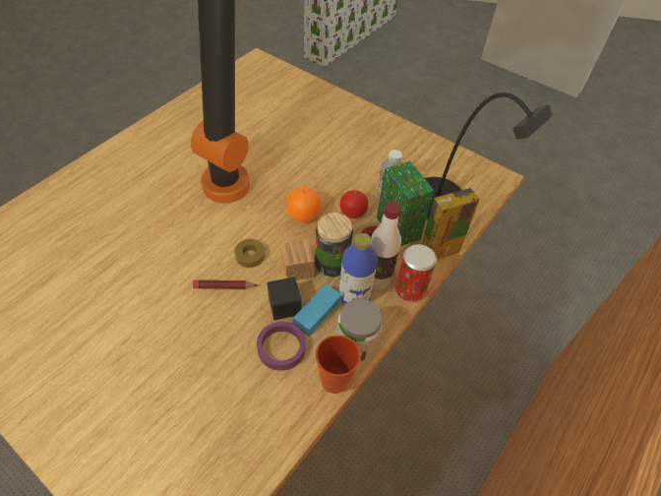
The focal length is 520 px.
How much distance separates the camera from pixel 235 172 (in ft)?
4.100

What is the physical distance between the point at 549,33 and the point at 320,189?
74.19 inches

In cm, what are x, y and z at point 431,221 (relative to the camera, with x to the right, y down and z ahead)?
(21.2, -5.5, 111.1)

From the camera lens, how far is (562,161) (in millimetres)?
2394

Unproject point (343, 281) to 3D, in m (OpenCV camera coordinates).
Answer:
(0.026, 0.069, 1.056)

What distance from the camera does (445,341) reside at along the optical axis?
5.921ft

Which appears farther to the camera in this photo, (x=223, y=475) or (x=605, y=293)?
(x=605, y=293)

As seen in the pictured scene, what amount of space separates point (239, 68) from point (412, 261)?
949mm

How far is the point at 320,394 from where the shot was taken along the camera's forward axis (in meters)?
0.985

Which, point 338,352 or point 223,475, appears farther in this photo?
point 338,352

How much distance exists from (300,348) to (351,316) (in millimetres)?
128

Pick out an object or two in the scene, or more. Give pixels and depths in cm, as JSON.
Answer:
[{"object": "marker", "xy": [222, 284], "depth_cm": 110.7}, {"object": "jar", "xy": [331, 242], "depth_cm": 106.0}, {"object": "box", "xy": [450, 221], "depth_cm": 109.3}]

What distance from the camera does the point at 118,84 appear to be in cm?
263.2

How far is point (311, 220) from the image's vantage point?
125.1cm

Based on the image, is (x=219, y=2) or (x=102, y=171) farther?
(x=102, y=171)

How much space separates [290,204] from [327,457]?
0.802 meters

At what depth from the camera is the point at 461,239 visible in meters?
1.168

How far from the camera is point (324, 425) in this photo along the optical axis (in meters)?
0.949
